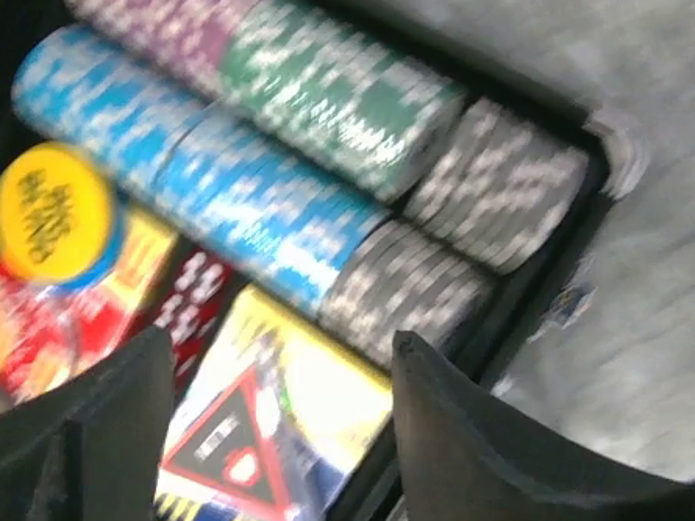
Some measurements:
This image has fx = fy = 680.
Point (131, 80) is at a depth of 8.9 inches.
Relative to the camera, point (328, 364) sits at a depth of 8.9 inches.
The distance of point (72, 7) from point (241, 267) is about 4.4 inches.
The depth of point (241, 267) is 8.8 inches.
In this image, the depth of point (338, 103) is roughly 7.9 inches.
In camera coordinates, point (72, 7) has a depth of 9.2 inches.
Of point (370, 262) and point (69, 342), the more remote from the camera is point (69, 342).
